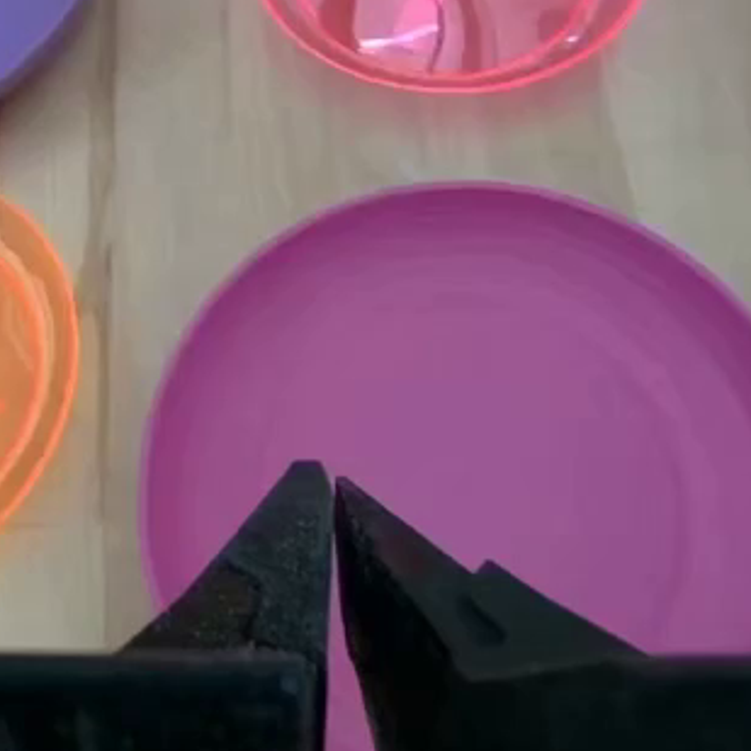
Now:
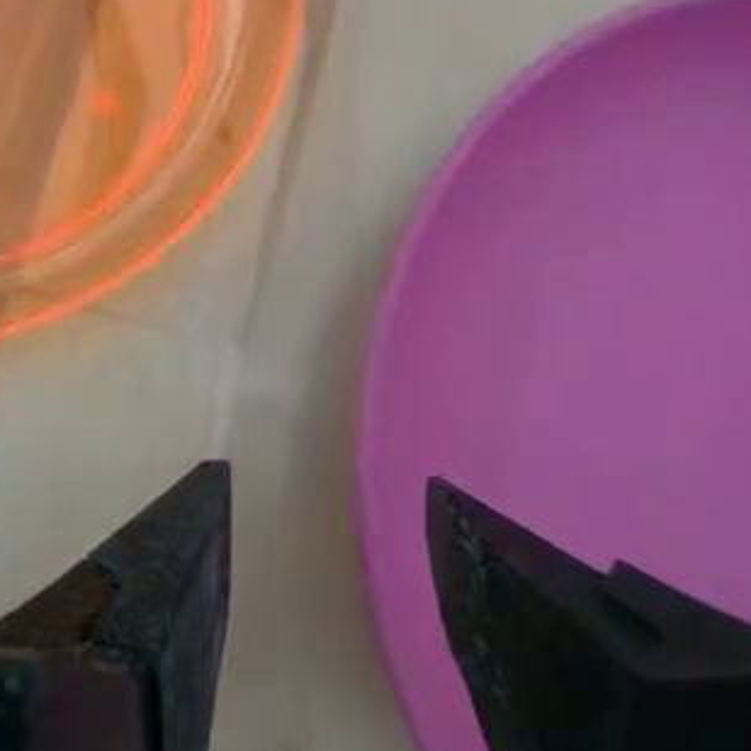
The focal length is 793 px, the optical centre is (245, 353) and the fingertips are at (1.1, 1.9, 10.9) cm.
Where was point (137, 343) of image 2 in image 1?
[43, 538]
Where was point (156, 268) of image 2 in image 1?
[37, 487]
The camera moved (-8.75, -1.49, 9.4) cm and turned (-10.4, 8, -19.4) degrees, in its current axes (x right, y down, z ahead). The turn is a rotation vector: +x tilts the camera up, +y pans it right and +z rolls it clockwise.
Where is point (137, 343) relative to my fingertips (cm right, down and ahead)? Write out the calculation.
Same point in image 1: (43, 538)
Lens distortion: small
Corrected for the turn = (43, 538) rotated by (10.4, -8, 19.4) degrees = (-102, 300)
Parallax in x = -102 - 137 = -239 px
Pixels from centre = -102 - 245 = -347 px
Depth = (focal length · move right - pixels from centre · move ahead) / parallax = (793 · (-8.75) - (-347) · 9.4) / (-239) = (-6938.75 - (-3261.8)) / (-239) = -3676.95 / (-239) = 15.4 cm
Right of the camera = (x - centre x) · depth / focal length = (137 - 245) · 15.4 / 793 = -2.1 cm
Down from the camera = (y - centre y) · depth / focal length = (343 - 353) · 15.4 / 793 = -0.2 cm
Offset = (right, down, depth) - fingertips = (-2.1, -0.2, 15.4) - (1.1, 1.9, 10.9) = (-3.2, -2.1, 4.5) cm
Would closing now pinch that exact spot? no
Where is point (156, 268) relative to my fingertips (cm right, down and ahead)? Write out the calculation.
Same point in image 1: (37, 487)
Lens distortion: small
Corrected for the turn = (37, 487) rotated by (10.4, -8, 19.4) degrees = (-93, 248)
Parallax in x = -93 - 156 = -249 px
Pixels from centre = -93 - 245 = -338 px
Depth = (focal length · move right - pixels from centre · move ahead) / parallax = (793 · (-8.75) - (-338) · 9.4) / (-249) = (-6938.75 - (-3177.2)) / (-249) = -3761.55 / (-249) = 15.1 cm
Right of the camera = (x - centre x) · depth / focal length = (156 - 245) · 15.1 / 793 = -1.7 cm
Down from the camera = (y - centre y) · depth / focal length = (268 - 353) · 15.1 / 793 = -1.6 cm
Offset = (right, down, depth) - fingertips = (-1.7, -1.6, 15.1) - (1.1, 1.9, 10.9) = (-2.8, -3.5, 4.2) cm
Would closing now pinch that exact spot? no
